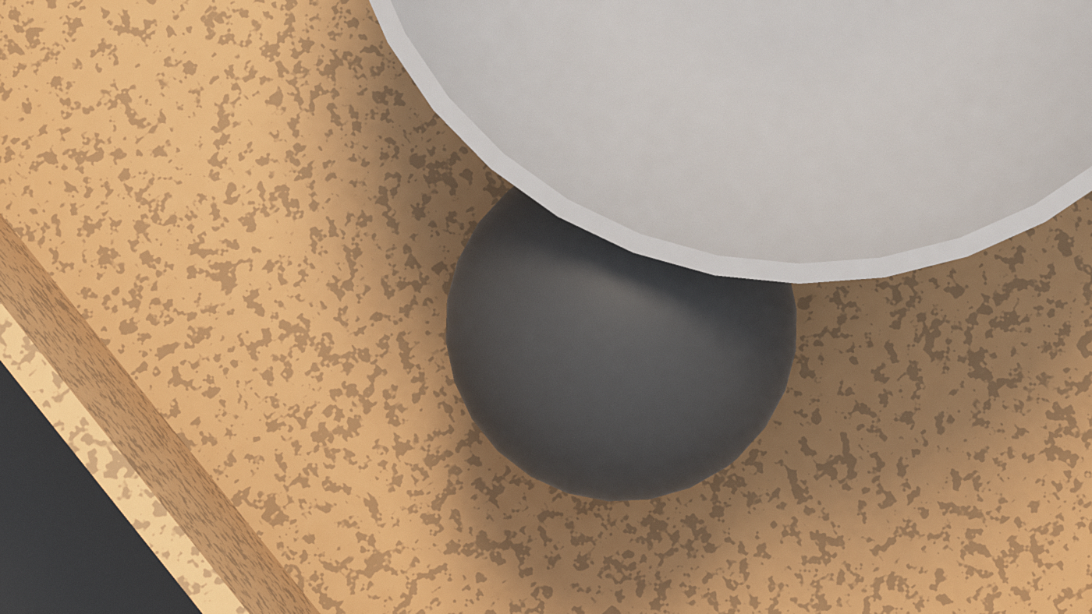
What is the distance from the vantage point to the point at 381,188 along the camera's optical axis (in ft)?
1.48

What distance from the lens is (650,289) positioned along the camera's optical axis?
393 mm

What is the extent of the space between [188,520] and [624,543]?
0.09m

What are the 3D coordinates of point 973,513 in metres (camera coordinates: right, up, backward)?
(0.074, -0.036, -0.447)

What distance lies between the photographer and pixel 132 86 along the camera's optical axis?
0.45 meters

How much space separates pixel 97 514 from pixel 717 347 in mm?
121

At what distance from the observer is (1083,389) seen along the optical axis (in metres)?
0.45

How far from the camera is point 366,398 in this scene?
1.469ft

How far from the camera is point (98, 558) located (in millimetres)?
449

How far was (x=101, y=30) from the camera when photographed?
451 mm

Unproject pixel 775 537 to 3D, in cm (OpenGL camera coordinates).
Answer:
(4.0, -4.0, -44.7)

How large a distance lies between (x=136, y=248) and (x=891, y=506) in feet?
0.45

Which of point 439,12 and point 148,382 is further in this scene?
point 148,382

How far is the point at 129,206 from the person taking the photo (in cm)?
44.9

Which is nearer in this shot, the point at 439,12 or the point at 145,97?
the point at 439,12

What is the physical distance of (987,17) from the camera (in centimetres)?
41.2

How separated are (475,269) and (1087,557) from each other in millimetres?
122

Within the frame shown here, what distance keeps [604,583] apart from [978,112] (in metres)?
0.10

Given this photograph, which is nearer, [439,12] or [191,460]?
[439,12]

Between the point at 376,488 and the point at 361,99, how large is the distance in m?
0.07

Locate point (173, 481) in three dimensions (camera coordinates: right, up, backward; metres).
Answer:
(-0.058, -0.027, -0.402)
